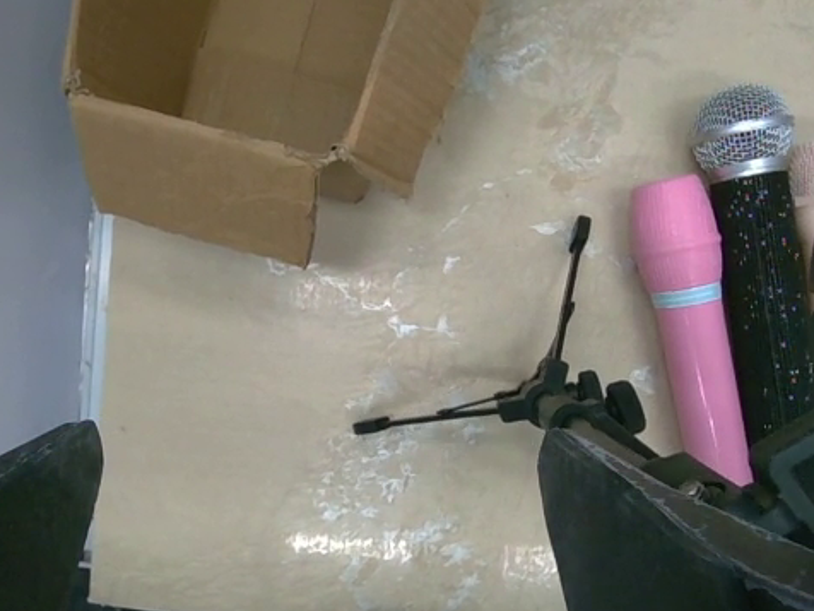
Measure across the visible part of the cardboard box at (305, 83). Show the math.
True span ≈ 18.5 cm
Opposite edges: (64, 83), (455, 83)
Span in pixels = 455 - 64 = 391 px
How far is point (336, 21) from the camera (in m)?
0.452
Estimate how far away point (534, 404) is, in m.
0.385
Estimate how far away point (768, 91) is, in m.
0.386
